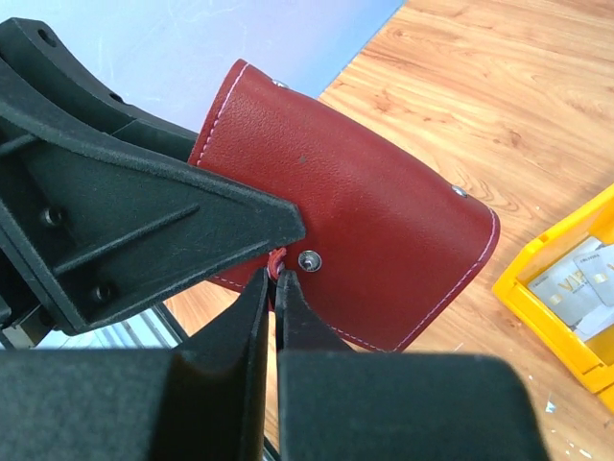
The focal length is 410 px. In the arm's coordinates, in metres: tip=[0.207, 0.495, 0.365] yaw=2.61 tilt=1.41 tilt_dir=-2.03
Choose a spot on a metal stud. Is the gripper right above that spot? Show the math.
Metal stud: pixel (310, 260)
Spot straight below the gripper: (277, 282)
Error right in the picture ≈ 0.014 m
Error up in the picture ≈ 0.006 m
Picture right, in the arm's axes = (cos(yaw), sin(yaw)) = (cos(2.61), sin(2.61)) = (-0.862, 0.507)
Picture up, in the arm's axes = (-sin(yaw), cos(yaw)) = (-0.507, -0.862)
Move = error right × picture right + error up × picture up = 0.014 × (-0.862, 0.507) + 0.006 × (-0.507, -0.862) = (-0.015, 0.002) m
Goal = tip + move = (0.207, 0.495) + (-0.015, 0.002) = (0.192, 0.497) m
Distance to move = √((-0.015)² + 0.002²) = 0.015 m
Lined up (within 0.02 m)? 0.015 < 0.02, so yes
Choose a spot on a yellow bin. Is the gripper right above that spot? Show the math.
Yellow bin: pixel (531, 291)
Spot straight below the gripper: (277, 282)
Error right in the picture ≈ 0.127 m
Error up in the picture ≈ 0.085 m (measured parallel to the ground, though from here the point appears below the landing spot)
Picture right, in the arm's axes = (cos(yaw), sin(yaw)) = (cos(2.61), sin(2.61)) = (-0.862, 0.507)
Picture up, in the arm's axes = (-sin(yaw), cos(yaw)) = (-0.507, -0.862)
Move = error right × picture right + error up × picture up = 0.127 × (-0.862, 0.507) + 0.085 × (-0.507, -0.862) = (-0.153, -0.009) m
Goal = tip + move = (0.207, 0.495) + (-0.153, -0.009) = (0.054, 0.486) m
Distance to move = √((-0.153)² + (-0.009)²) = 0.153 m
Lined up (within 0.02 m)? 0.153 ≥ 0.02, so no
